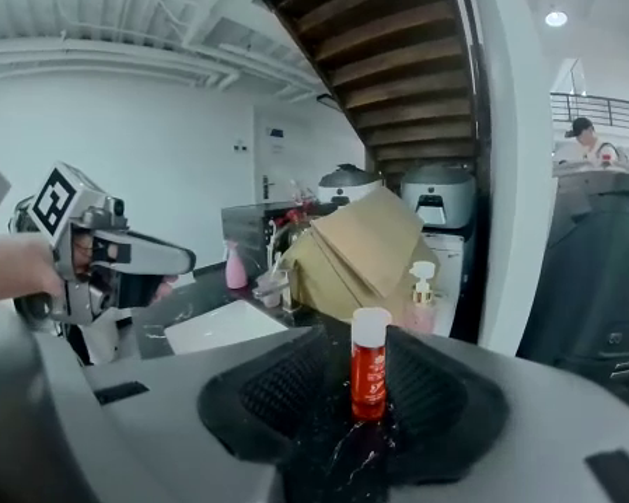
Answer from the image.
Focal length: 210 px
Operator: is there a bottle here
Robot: Yes.
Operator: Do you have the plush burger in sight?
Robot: No.
